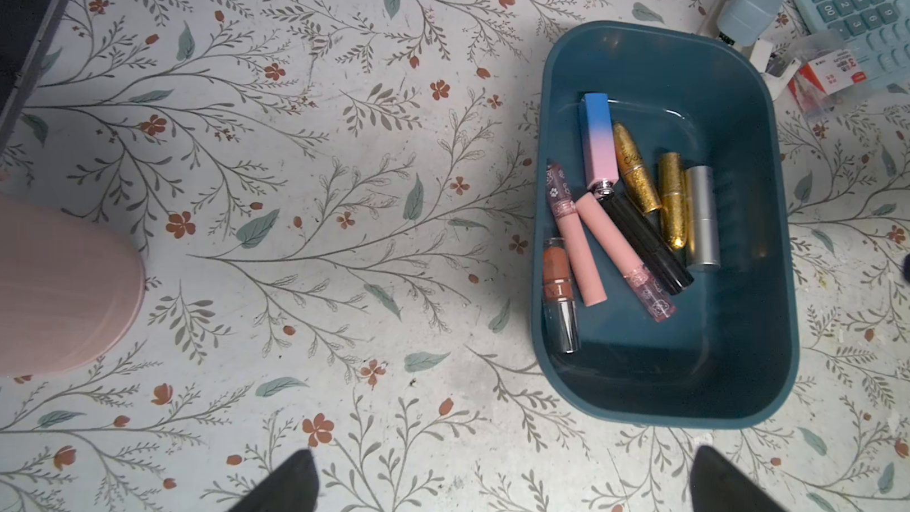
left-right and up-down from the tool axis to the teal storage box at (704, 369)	15.1 centimeters right, 10.9 centimeters down
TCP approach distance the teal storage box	15.0 centimeters
